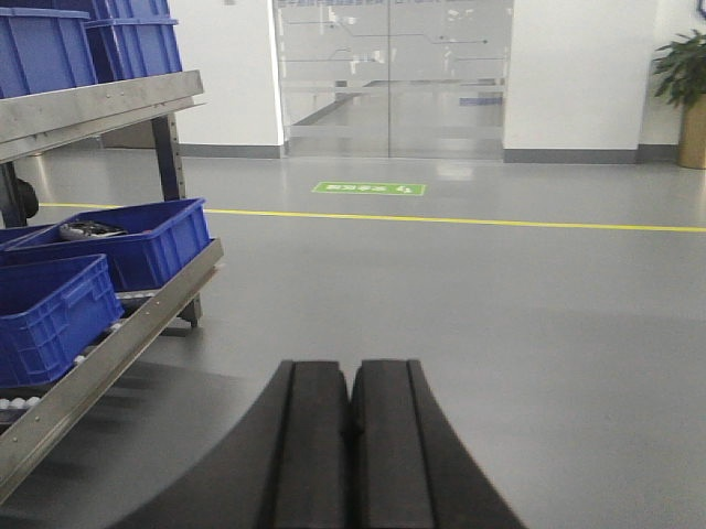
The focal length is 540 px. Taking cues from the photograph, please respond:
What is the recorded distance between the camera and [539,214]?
3011 mm

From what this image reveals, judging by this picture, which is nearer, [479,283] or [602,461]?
[602,461]

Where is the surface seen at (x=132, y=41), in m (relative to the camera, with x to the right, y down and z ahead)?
(-0.504, -0.475, 1.320)

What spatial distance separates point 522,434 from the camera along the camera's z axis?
1.415 metres

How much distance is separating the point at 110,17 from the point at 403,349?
1.250 m

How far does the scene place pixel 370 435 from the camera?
0.098m

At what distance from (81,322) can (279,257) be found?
136.8cm

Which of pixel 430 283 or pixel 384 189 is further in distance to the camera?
pixel 384 189

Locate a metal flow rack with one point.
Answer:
(122, 332)

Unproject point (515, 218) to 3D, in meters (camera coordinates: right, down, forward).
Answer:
(0.927, -0.109, 2.943)

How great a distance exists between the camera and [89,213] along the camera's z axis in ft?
5.935

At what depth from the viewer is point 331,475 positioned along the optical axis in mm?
90

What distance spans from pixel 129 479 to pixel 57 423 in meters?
0.351

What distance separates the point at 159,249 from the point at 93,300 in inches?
11.08

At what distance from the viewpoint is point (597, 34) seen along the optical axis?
147.18 inches

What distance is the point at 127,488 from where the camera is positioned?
1286mm

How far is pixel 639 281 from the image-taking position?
2206 millimetres

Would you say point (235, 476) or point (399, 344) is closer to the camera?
point (235, 476)
